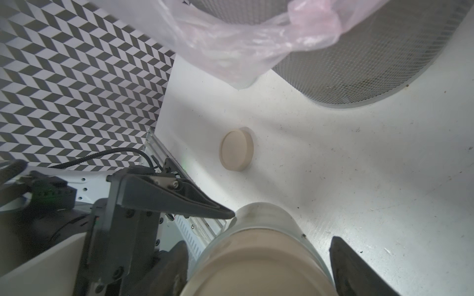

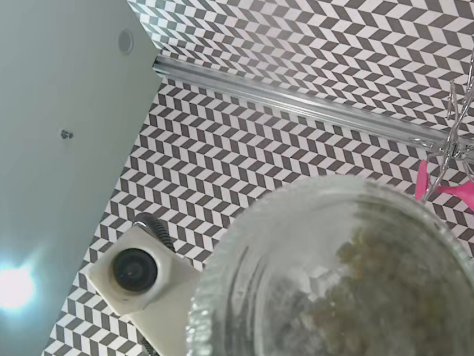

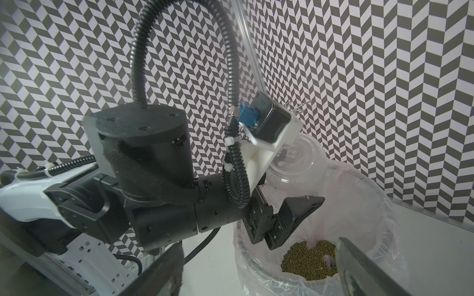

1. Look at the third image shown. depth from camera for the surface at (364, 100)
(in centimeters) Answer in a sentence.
The surface at (364, 100) lies at roughly 45.8 cm from the camera.
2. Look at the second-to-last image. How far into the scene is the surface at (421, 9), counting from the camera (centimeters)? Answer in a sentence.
Looking through the camera, the surface at (421, 9) is about 49.3 cm away.
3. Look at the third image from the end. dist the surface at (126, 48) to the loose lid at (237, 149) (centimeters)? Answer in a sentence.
The distance of the surface at (126, 48) from the loose lid at (237, 149) is about 48.9 cm.
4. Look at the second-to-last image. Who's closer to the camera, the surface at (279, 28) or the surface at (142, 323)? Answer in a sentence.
Checking the surface at (279, 28) against the surface at (142, 323), the one with less depth is the surface at (142, 323).
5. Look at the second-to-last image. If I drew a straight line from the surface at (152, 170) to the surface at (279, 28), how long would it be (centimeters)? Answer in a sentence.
The real-world distance between the surface at (152, 170) and the surface at (279, 28) is approximately 38.4 cm.
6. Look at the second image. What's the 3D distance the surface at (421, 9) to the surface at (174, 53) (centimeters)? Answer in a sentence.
The surface at (174, 53) lies at a distance from the surface at (421, 9) of about 53.9 cm.
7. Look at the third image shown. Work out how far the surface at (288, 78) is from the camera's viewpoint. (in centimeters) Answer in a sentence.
Along the camera's viewing axis, the surface at (288, 78) is 65.5 cm out.
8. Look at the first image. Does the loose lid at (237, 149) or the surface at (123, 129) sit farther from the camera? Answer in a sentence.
When the loose lid at (237, 149) and the surface at (123, 129) are compared by camera distance, the farther is the surface at (123, 129).
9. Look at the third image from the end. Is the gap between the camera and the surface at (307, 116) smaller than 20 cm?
no
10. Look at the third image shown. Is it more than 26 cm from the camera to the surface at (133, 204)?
no
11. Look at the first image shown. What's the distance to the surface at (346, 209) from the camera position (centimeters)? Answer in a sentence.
The picture puts the surface at (346, 209) at a depth of 21.6 cm.
